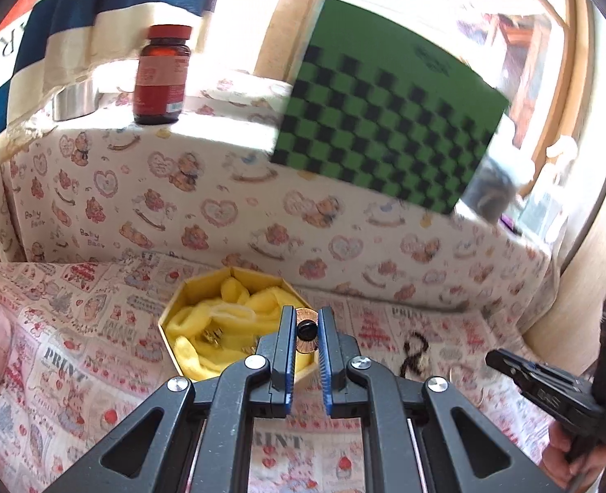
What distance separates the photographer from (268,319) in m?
0.20

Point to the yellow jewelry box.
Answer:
(207,302)

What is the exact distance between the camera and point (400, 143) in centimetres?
16.9

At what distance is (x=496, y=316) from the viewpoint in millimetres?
327

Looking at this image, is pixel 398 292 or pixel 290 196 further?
pixel 398 292

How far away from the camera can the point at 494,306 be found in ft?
1.17

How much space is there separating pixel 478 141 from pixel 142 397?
0.34 metres

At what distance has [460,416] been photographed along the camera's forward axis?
0.05m

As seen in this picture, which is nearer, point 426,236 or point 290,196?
point 290,196

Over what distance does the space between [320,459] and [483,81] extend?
1.044ft

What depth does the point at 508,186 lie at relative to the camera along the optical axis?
23.6cm

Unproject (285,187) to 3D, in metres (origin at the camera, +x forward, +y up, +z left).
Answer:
(0.217, 0.052, 0.015)

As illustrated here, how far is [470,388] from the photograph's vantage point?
8.72 inches

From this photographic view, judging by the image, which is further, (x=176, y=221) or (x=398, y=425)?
(x=176, y=221)

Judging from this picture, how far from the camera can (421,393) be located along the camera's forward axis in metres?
0.06

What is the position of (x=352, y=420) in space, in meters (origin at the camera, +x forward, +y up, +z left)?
(0.174, -0.148, -0.042)

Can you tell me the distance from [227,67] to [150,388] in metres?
0.39

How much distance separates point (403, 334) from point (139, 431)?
0.956 ft
